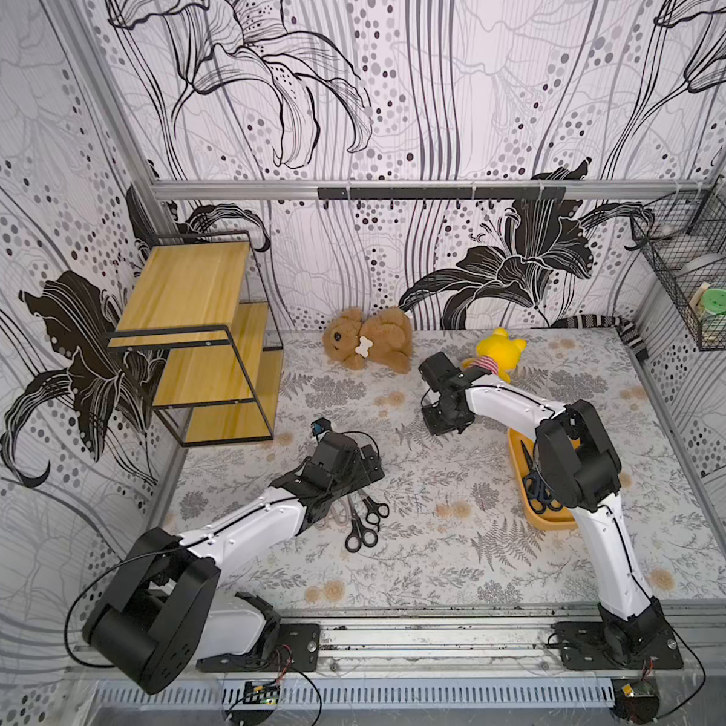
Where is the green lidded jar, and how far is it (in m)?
(716, 300), 0.812 m
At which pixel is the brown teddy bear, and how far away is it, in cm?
(385, 341), 108.0 cm
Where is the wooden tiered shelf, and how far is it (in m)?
(205, 302), 0.808 m
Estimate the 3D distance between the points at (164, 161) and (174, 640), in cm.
87.9
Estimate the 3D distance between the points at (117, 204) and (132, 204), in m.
0.05
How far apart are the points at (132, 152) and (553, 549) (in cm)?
112.2
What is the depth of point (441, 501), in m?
0.93
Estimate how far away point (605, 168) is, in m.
0.93
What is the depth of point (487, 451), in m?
1.00
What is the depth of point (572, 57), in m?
0.78
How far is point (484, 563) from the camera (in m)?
0.84
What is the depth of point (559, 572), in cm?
82.9
